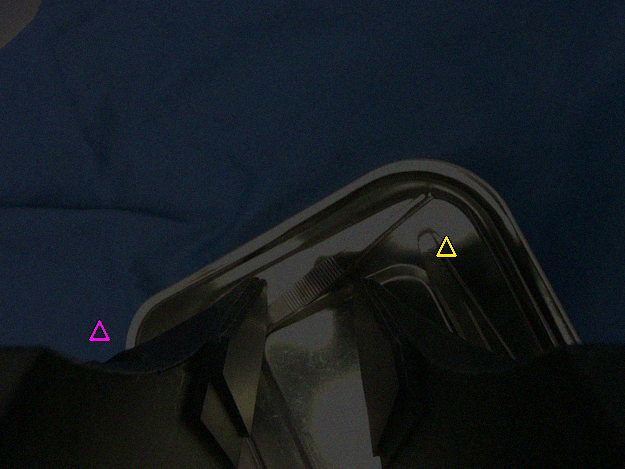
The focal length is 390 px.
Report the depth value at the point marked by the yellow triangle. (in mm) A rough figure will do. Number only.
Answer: 150
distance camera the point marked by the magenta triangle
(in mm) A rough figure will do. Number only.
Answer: 221
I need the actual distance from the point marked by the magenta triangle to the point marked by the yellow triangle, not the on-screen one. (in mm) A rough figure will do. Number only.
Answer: 196
